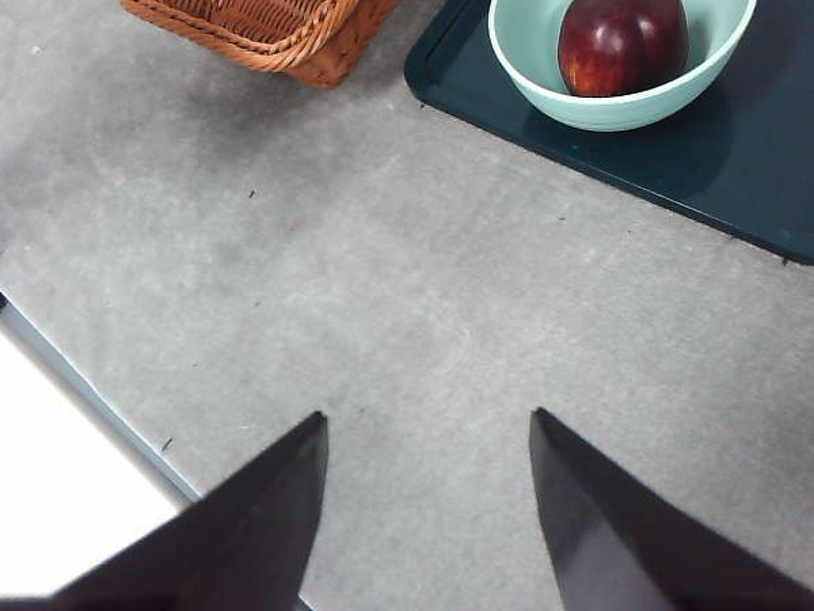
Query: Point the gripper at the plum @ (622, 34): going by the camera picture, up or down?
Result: Go up to aim at the plum @ (622, 34).
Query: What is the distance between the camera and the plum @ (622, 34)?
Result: 27.9 cm or so.
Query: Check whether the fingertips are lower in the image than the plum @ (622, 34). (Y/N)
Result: Y.
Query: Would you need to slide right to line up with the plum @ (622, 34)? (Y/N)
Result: Y.
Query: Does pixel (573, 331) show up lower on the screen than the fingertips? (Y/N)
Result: N.
